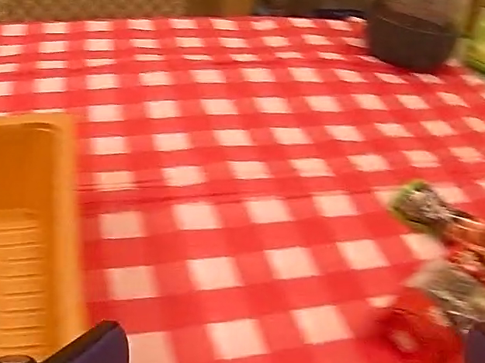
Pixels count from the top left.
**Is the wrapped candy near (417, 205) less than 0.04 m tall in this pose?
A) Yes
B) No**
A

